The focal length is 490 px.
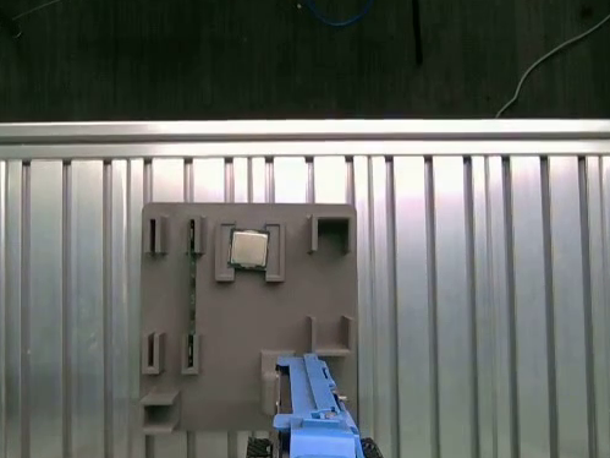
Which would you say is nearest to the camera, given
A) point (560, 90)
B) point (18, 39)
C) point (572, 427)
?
point (572, 427)

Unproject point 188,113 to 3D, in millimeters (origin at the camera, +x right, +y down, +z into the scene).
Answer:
(-312, -309, 1302)

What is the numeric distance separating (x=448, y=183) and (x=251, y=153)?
0.198 m

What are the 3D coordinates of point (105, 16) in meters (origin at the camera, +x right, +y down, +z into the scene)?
(-0.540, -0.573, 1.309)

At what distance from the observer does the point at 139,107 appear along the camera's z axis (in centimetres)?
129.4

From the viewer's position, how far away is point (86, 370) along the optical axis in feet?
1.470

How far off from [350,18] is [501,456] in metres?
1.193

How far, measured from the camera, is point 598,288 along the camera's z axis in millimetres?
492

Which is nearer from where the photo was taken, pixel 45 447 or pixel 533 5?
pixel 45 447

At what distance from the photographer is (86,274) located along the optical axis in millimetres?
456

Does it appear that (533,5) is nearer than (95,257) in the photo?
No

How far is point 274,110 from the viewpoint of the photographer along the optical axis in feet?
4.322

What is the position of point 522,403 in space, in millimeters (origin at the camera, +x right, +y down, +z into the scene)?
(216, 173, 476)

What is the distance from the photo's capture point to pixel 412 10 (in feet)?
4.244

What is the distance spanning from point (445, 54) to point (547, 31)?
30.1 cm

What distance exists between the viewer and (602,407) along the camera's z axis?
481 millimetres

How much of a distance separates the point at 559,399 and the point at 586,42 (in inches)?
50.10

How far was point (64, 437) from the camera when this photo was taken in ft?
1.448

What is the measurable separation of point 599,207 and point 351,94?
3.014 ft

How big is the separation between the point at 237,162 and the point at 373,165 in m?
0.134

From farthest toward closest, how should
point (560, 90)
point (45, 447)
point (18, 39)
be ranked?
point (560, 90)
point (18, 39)
point (45, 447)

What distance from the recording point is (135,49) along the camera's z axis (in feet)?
4.286
